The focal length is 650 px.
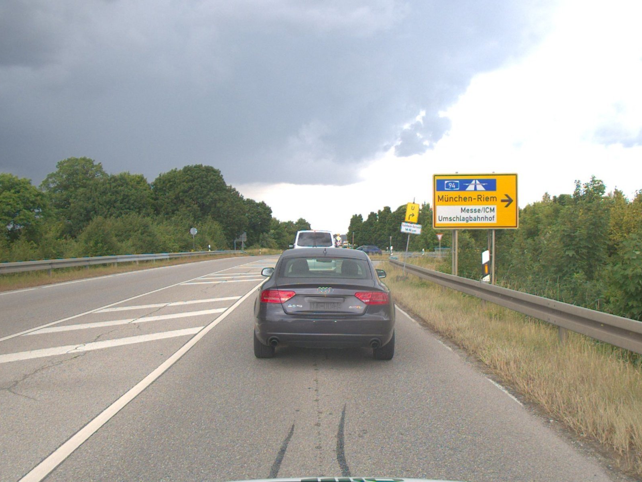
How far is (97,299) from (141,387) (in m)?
10.4

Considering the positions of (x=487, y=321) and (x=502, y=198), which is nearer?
(x=487, y=321)

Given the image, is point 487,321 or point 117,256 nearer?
point 487,321

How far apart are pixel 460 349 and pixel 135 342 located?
4777mm

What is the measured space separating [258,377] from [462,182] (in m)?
12.3

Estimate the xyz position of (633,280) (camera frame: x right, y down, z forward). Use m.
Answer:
(4.70, 0.57, 9.76)

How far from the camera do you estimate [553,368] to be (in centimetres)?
674

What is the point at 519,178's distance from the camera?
60.7 ft

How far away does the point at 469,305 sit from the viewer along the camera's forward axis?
13.5m

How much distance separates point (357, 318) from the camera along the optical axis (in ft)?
24.4

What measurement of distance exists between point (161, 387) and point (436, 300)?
8491 mm

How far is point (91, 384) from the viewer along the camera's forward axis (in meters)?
6.88

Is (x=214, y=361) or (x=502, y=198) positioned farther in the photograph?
(x=502, y=198)

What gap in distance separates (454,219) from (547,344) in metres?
10.3

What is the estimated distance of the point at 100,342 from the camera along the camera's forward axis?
31.8 feet

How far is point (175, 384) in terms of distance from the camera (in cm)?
687

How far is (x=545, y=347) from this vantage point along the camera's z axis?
312 inches

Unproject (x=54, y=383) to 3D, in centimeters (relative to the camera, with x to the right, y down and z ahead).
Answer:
(-281, 143, 683)

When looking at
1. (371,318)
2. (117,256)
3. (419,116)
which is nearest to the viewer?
(371,318)

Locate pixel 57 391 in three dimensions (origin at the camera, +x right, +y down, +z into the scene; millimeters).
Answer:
(-2639, 1435, 6500)

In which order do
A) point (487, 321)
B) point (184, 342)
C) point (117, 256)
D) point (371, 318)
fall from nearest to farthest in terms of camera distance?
point (371, 318) < point (184, 342) < point (487, 321) < point (117, 256)

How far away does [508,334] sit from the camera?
9090 millimetres

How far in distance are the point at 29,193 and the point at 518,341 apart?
74.1 metres
